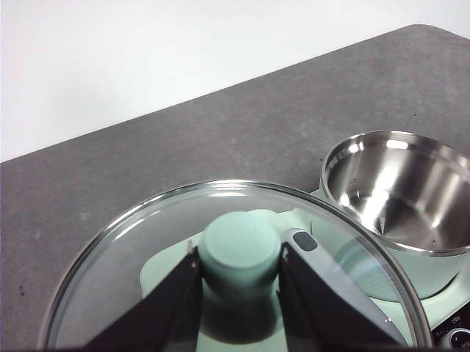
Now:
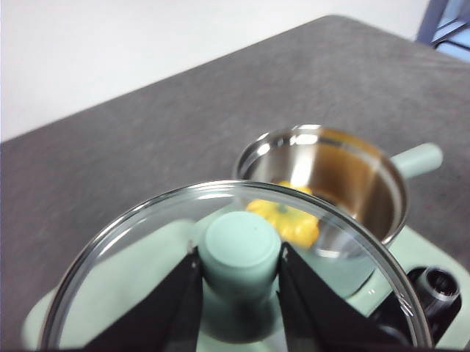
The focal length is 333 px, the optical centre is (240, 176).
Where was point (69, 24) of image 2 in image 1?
[174, 27]
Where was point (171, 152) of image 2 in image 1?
[252, 147]
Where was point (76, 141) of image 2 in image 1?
[169, 131]
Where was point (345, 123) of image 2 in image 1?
[428, 133]
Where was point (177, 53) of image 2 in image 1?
[262, 57]
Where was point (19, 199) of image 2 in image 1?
[121, 177]
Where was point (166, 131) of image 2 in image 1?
[248, 128]
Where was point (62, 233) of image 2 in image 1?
hidden
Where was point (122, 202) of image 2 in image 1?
hidden
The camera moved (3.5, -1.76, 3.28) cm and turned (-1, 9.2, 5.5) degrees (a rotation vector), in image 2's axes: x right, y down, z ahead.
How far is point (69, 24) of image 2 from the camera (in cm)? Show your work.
Same point in image 1: (174, 27)
Lens distortion: small
Without the rotation = (174, 27) rotated by (1, -9.2, -5.5) degrees = (100, 22)
Shift in x = 100 − 69 = 31 px
Pixels from centre = 100 − 240 = -140 px
Depth = (focal length × move right − pixels from centre × move ahead) / shift = (333 × 3.5 − (-140) × 3.28) / 31 = (1165.5 − (-459.2)) / 31 = 1624.7 / 31 = 52.4 cm
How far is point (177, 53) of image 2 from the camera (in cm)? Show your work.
Same point in image 1: (262, 57)
Lens distortion: small
Without the rotation = (262, 57) rotated by (1, -9.2, -5.5) degrees = (196, 51)
Shift in x = 196 − 177 = 19 px
Pixels from centre = 196 − 240 = -44 px
Depth = (focal length × move right − pixels from centre × move ahead) / shift = (333 × 3.5 − (-44) × 3.28) / 19 = (1165.5 − (-144.32)) / 19 = 1309.82 / 19 = 68.9 cm
